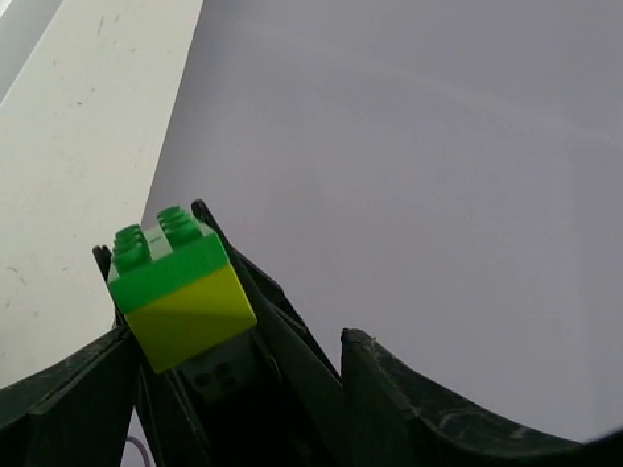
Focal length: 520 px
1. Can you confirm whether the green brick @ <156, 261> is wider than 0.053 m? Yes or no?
no
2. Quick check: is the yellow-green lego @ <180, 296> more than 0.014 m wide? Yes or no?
yes
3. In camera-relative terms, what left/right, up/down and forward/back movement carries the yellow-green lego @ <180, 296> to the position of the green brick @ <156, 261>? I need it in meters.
left by 0.01 / up by 0.01 / back by 0.01
